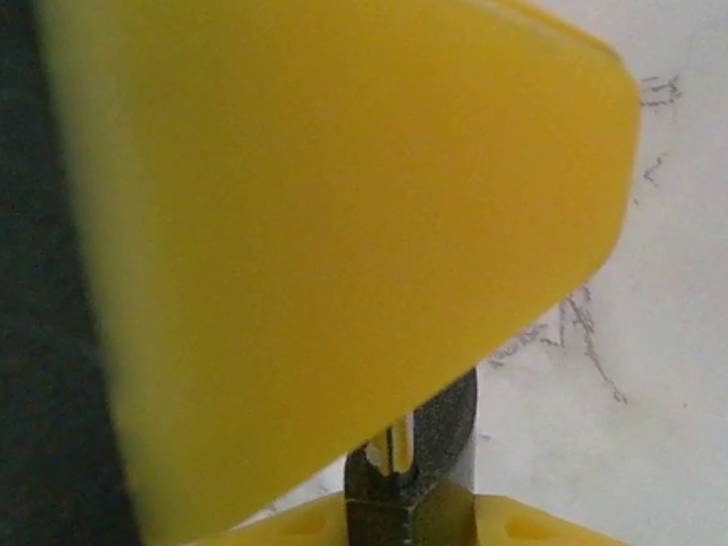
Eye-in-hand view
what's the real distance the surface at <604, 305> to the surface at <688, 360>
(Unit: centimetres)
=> 2.4
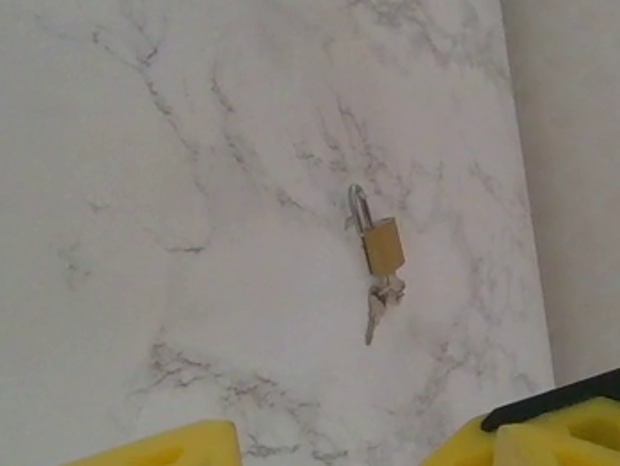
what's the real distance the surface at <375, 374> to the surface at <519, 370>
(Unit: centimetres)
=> 27.8
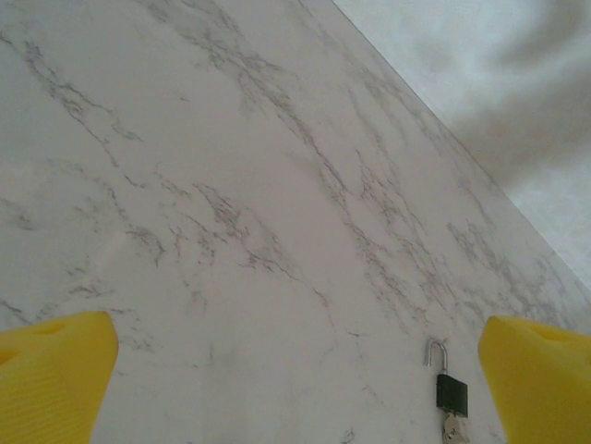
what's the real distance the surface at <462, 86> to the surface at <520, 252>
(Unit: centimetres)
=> 26.3
